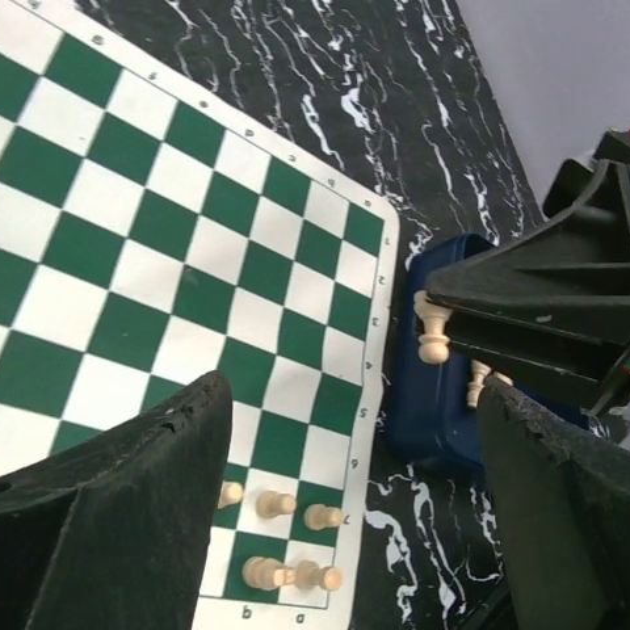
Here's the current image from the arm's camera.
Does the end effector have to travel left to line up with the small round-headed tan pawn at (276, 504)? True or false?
true
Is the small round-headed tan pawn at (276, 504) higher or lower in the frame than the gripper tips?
lower
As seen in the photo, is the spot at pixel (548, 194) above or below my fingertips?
above
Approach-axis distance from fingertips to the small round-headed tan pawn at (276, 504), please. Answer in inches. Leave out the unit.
1.9
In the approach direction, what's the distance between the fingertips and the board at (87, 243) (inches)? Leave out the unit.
6.1
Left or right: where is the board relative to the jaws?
left
